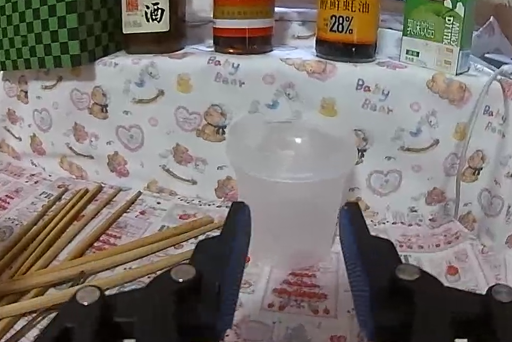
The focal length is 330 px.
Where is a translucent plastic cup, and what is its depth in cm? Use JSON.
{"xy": [289, 232], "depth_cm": 22.2}
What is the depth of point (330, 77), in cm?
27.1
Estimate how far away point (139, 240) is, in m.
0.243
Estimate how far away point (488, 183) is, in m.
0.293
